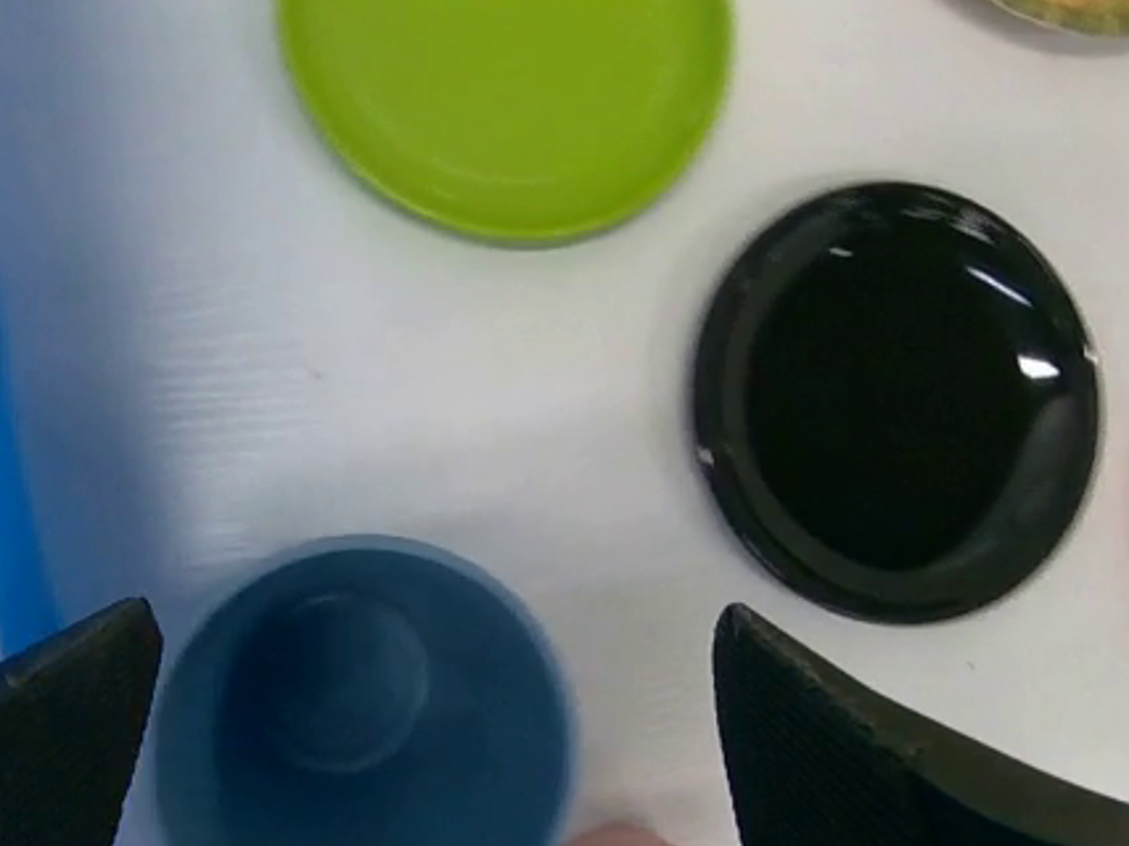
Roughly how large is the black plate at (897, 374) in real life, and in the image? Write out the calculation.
True span ≈ 14.7 cm
Opposite edges: (896, 183), (896, 622)
Apparent span = 622 - 183 = 439 px
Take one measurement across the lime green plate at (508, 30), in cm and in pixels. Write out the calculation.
True span ≈ 14.6 cm
Opposite edges: (286, 51), (728, 51)
Apparent span = 728 - 286 = 442 px
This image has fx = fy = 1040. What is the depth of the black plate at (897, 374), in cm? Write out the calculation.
Distance = focal length * true span / apparent span = 1040 * 14.7 / 439 = 34.8 cm
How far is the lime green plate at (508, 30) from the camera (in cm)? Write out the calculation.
Distance = focal length * true span / apparent span = 1040 * 14.6 / 442 = 34.4 cm
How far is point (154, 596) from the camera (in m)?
0.319
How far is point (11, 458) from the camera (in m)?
0.182
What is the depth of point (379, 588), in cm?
31.6
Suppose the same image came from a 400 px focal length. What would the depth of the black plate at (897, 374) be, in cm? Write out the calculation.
Distance = focal length * true span / apparent span = 400 * 14.7 / 439 = 13.4 cm
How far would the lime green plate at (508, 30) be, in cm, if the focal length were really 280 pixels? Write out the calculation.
Distance = focal length * true span / apparent span = 280 * 14.6 / 442 = 9.2 cm
